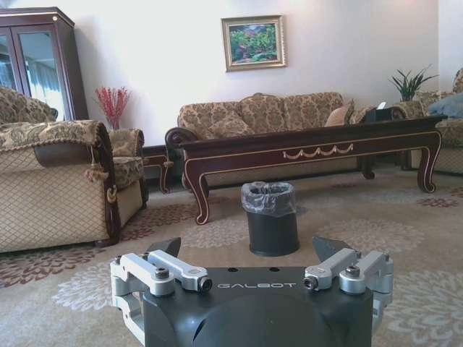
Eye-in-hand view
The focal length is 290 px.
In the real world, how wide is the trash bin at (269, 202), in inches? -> That'd be about 7.9 inches.
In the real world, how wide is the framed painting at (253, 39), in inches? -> That'd be about 30.2 inches.
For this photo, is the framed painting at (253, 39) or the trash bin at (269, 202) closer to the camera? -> the trash bin
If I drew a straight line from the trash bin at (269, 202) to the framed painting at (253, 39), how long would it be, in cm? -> Around 315.4 centimetres.
